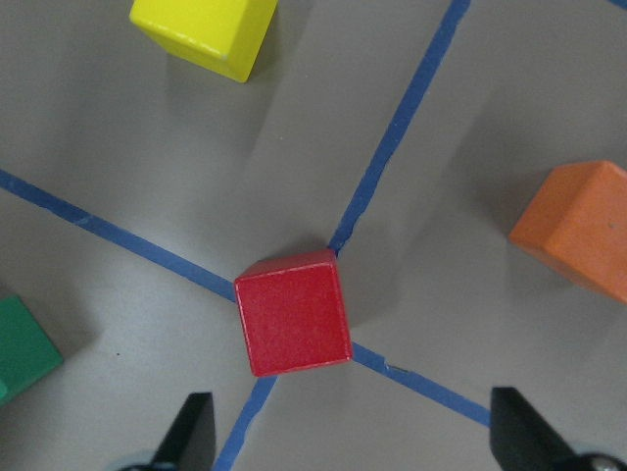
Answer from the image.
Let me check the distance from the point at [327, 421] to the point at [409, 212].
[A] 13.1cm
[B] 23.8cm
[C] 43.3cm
[A]
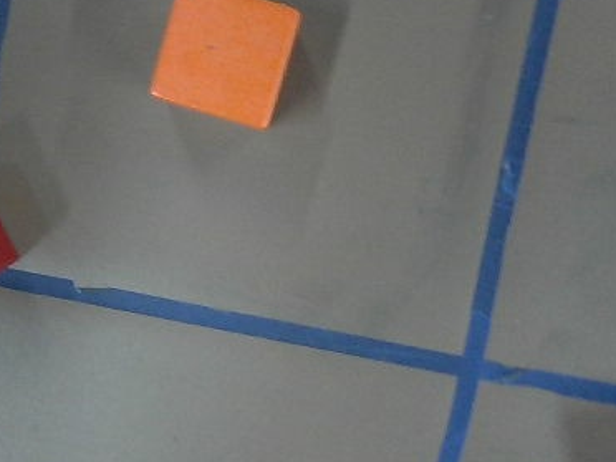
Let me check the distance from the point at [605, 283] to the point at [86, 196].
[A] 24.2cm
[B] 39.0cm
[A]
